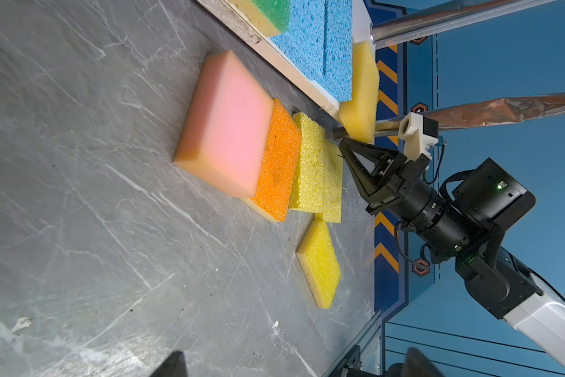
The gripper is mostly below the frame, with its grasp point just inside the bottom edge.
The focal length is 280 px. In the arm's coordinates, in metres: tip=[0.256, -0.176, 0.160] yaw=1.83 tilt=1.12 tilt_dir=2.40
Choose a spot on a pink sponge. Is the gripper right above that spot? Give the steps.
Pink sponge: pixel (220, 147)
Where the gripper would land: (72, 303)
Error right in the picture ≈ 0.084 m
Error up in the picture ≈ 0.099 m
Picture right, in the arm's axes = (cos(yaw), sin(yaw)) = (cos(1.83), sin(1.83)) = (-0.256, 0.967)
Picture up, in the arm's axes = (-sin(yaw), cos(yaw)) = (-0.967, -0.256)
Move = error right × picture right + error up × picture up = 0.084 × (-0.256, 0.967) + 0.099 × (-0.967, -0.256) = (-0.117, 0.056) m
New position = tip + move = (0.256, -0.176) + (-0.117, 0.056) = (0.139, -0.120) m
Length of the move = √((-0.117)² + 0.056²) = 0.130 m
Lined up (within 0.02 m)? 0.130 ≥ 0.02, so no
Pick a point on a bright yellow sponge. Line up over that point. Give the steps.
Bright yellow sponge: pixel (308, 186)
Where the gripper would land: (72, 303)
Error right in the picture ≈ 0.262 m
Error up in the picture ≈ 0.086 m
Picture right, in the arm's axes = (cos(yaw), sin(yaw)) = (cos(1.83), sin(1.83)) = (-0.256, 0.967)
Picture up, in the arm's axes = (-sin(yaw), cos(yaw)) = (-0.967, -0.256)
Move = error right × picture right + error up × picture up = 0.262 × (-0.256, 0.967) + 0.086 × (-0.967, -0.256) = (-0.150, 0.231) m
New position = tip + move = (0.256, -0.176) + (-0.150, 0.231) = (0.106, 0.055) m
Length of the move = √((-0.150)² + 0.231²) = 0.275 m
Lined up to begin with (within 0.02 m)? 0.275 ≥ 0.02, so no
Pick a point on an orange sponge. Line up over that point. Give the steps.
Orange sponge: pixel (271, 200)
Where the gripper would land: (72, 303)
Error right in the picture ≈ 0.171 m
Error up in the picture ≈ 0.063 m
Picture right, in the arm's axes = (cos(yaw), sin(yaw)) = (cos(1.83), sin(1.83)) = (-0.256, 0.967)
Picture up, in the arm's axes = (-sin(yaw), cos(yaw)) = (-0.967, -0.256)
Move = error right × picture right + error up × picture up = 0.171 × (-0.256, 0.967) + 0.063 × (-0.967, -0.256) = (-0.105, 0.149) m
New position = tip + move = (0.256, -0.176) + (-0.105, 0.149) = (0.151, -0.027) m
Length of the move = √((-0.105)² + 0.149²) = 0.182 m
Lined up to begin with (within 0.02 m)? 0.182 ≥ 0.02, so no
